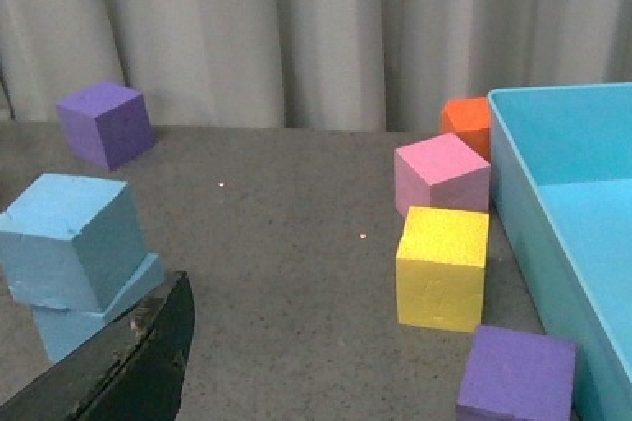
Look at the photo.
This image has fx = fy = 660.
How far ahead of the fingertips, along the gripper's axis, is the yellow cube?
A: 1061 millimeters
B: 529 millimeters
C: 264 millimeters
C
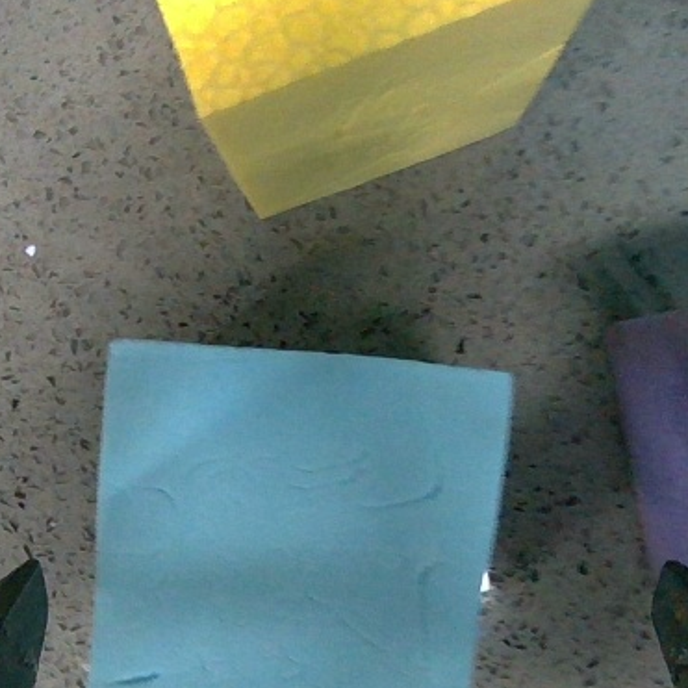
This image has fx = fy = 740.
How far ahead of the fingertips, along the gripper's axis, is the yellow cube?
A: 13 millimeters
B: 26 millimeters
B
